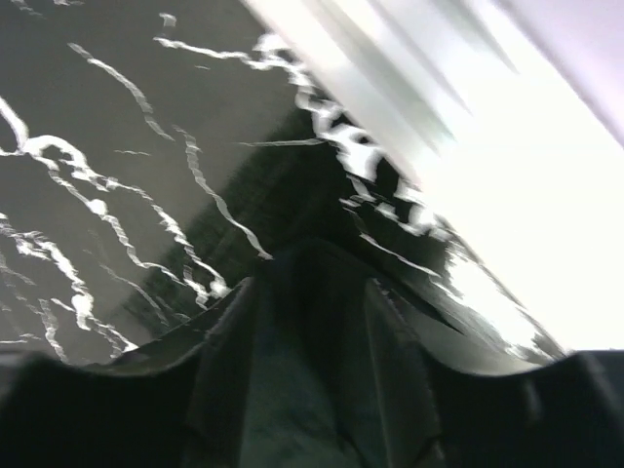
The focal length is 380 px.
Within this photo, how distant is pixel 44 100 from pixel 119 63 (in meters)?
0.042

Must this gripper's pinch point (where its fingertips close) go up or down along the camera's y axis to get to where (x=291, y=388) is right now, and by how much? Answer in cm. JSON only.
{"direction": "down", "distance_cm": 5.2}

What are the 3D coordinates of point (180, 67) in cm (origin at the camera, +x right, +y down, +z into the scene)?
(-5.3, -6.6, 14.8)

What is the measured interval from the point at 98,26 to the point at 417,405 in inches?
6.86

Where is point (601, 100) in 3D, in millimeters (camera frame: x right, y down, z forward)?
(116, -56, 154)

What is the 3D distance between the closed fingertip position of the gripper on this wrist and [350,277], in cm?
1.9

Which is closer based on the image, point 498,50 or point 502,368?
point 502,368

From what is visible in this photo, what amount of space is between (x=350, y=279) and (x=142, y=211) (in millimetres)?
98

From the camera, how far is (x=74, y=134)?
0.166 meters

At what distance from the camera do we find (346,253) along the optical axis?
158 millimetres

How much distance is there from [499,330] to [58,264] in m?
0.211

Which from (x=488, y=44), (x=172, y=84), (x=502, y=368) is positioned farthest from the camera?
(x=172, y=84)

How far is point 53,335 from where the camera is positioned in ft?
0.688

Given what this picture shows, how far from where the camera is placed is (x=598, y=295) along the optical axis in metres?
0.146

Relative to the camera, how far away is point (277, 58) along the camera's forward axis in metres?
0.140

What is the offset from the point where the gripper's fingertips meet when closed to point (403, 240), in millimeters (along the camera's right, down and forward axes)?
(36, -19, 2)

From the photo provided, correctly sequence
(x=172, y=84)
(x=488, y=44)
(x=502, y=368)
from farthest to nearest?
(x=172, y=84) → (x=488, y=44) → (x=502, y=368)

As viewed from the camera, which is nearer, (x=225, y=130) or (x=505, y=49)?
(x=505, y=49)

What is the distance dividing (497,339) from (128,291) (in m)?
0.172

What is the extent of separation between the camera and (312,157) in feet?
0.486

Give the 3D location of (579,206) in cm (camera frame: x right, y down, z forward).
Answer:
(9.6, -1.2, 13.7)

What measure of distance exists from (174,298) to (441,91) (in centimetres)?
14.7

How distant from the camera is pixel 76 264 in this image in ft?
0.622

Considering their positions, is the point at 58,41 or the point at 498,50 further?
the point at 58,41

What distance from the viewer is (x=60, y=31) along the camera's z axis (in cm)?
15.3

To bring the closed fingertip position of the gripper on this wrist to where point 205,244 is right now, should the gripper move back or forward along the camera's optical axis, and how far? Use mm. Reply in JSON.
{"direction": "forward", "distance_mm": 21}

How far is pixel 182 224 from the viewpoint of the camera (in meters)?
0.170
